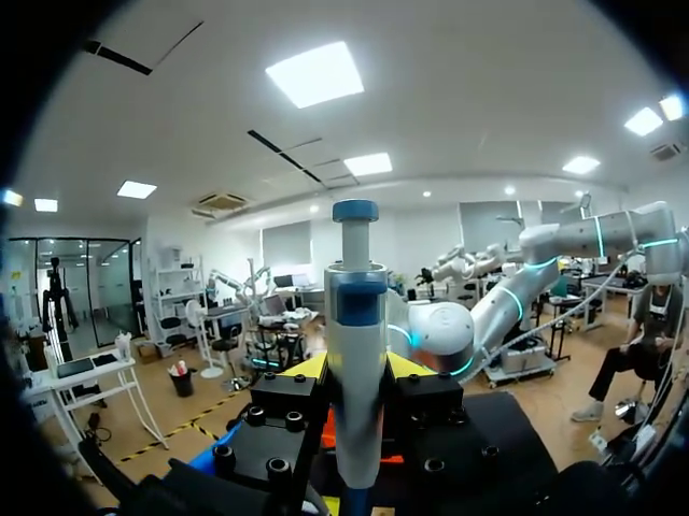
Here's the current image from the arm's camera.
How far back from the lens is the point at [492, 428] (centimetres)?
42.1 cm
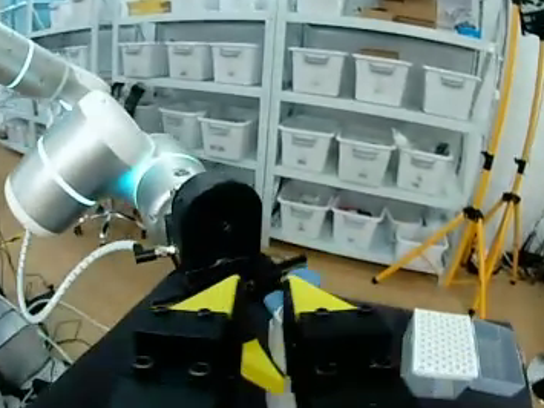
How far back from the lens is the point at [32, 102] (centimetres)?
246.3 cm
